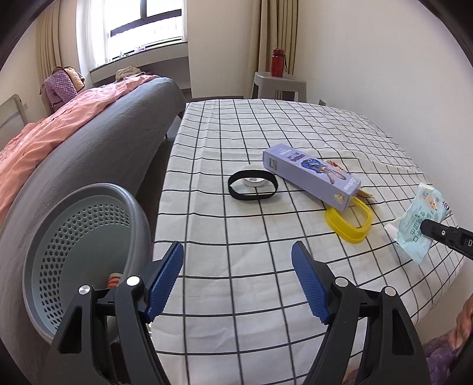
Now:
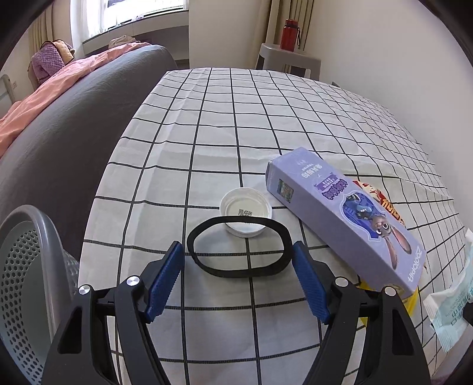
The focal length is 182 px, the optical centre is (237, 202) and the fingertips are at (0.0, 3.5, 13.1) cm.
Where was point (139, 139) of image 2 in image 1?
[185, 145]
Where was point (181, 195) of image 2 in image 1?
[219, 171]
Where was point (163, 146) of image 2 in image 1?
[203, 149]
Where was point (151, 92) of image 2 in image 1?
[183, 118]
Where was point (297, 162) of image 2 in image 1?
[278, 149]
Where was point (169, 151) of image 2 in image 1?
[207, 151]
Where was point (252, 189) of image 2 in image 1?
[255, 165]
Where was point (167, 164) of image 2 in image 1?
[207, 157]
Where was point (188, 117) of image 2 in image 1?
[213, 134]
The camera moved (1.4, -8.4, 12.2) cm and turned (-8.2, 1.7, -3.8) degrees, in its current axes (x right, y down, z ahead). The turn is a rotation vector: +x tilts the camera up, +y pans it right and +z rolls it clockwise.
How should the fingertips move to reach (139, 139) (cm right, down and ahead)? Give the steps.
Match in image 1: (185, 145)
Lens distortion: too large to triangulate
Depth by eye: about 17.0 cm
Right of the camera: about -10.8 cm
Down from the camera: about -6.9 cm
Offset = (right, down, depth) - fingertips = (-10.8, -6.9, 17.0) - (0.0, 3.5, 13.1) = (-10.8, -10.4, 3.9) cm
Would closing now pinch that exact spot? no
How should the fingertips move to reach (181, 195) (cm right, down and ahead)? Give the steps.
Match in image 1: (219, 171)
Lens distortion: small
Corrected for the turn = (219, 171) rotated by (8.2, -1.7, 3.8) degrees = (216, 142)
Shift in y = 142 - 195 = -53 px
Pixels from centre = 142 - 202 = -60 px
Depth = (focal length * move down - pixels from centre * move ahead) / shift = (182 * (-8.4) - (-60) * 12.2) / (-53) = (-1528.8 - (-732)) / (-53) = -796.8 / (-53) = 15.0 cm
Right of the camera = (x - centre x) * depth / focal length = (181 - 237) * 15.0 / 182 = -4.6 cm
Down from the camera = (y - centre y) * depth / focal length = (195 - 202) * 15.0 / 182 = -0.6 cm
Offset = (right, down, depth) - fingertips = (-4.6, -0.6, 15.0) - (0.0, 3.5, 13.1) = (-4.6, -4.1, 1.9) cm
Would closing now pinch that exact spot? no
